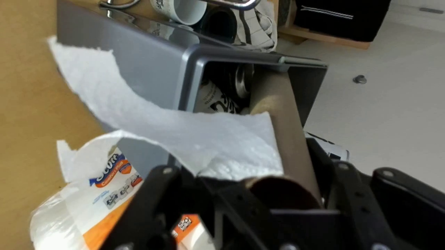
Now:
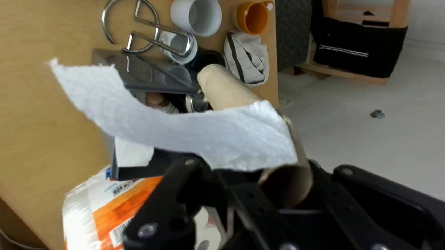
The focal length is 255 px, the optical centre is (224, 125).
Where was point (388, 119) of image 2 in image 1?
[370, 84]
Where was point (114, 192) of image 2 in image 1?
[108, 203]
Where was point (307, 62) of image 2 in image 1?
[286, 26]
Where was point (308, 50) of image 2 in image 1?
[288, 12]
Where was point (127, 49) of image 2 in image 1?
[107, 3]
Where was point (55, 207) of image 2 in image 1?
[19, 230]
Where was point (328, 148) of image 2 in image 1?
[319, 118]
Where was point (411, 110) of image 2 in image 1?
[390, 75]
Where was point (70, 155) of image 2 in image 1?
[34, 160]
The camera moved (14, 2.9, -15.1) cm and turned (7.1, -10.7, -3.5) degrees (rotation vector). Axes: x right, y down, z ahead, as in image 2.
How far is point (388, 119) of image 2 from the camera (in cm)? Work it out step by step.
Match in image 1: (370, 84)
Lens distortion: small
With the camera's turn undone = (370, 84) rotated by (-7.1, 10.7, 3.5) degrees = (441, 124)
Disparity in x = 441 - 388 = 53 px
Pixels from centre = 441 - 224 = 217 px
Depth = (focal length * move right - pixels from centre * move ahead) / disparity = (255 * 14 - 217 * (-15.1)) / 53 = (3570 - (-3276.7)) / 53 = 6846.7 / 53 = 129.2 cm
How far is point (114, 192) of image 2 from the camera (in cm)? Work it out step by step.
Match in image 1: (108, 203)
Lens distortion: small
With the camera's turn undone = (108, 203) rotated by (-7.1, 10.7, 3.5) degrees = (153, 227)
Disparity in x = 153 - 114 = 39 px
Pixels from centre = 153 - 224 = -71 px
Depth = (focal length * move right - pixels from centre * move ahead) / disparity = (255 * 14 - (-71) * (-15.1)) / 39 = (3570 - 1072.1) / 39 = 2497.9 / 39 = 64.0 cm
